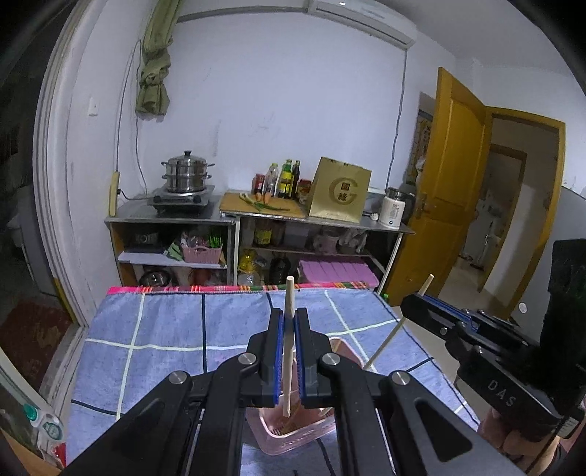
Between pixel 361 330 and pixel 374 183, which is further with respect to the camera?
pixel 374 183

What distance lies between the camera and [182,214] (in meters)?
1.026

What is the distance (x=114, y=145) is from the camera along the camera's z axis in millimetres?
804

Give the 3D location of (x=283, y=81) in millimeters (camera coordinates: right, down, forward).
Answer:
(-47, -1140, 1146)

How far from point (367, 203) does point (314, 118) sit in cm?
68.5

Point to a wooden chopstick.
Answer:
(289, 293)

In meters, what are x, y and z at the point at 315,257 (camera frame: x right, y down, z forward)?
(0.176, 0.013, 1.611)

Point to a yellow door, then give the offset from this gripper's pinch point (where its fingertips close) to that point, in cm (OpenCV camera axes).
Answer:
(446, 190), offset (114.7, -51.4, 118.2)

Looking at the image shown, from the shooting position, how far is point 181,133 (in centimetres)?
118.5

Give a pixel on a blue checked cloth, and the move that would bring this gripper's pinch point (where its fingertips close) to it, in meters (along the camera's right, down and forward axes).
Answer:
[175,330], offset (-0.241, 0.121, 0.283)

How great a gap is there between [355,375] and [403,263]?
1.649m

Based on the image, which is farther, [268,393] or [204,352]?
[204,352]

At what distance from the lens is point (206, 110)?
1154mm

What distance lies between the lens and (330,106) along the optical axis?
1271mm

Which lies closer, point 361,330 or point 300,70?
point 361,330

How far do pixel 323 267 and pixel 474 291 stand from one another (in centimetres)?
239.0

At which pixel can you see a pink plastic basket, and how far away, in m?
[293, 436], 0.204 m

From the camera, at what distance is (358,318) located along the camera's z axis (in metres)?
0.547

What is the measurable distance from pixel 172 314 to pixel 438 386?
24.27 inches

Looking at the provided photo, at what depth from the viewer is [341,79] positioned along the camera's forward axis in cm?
117.6

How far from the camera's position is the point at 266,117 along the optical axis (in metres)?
1.256
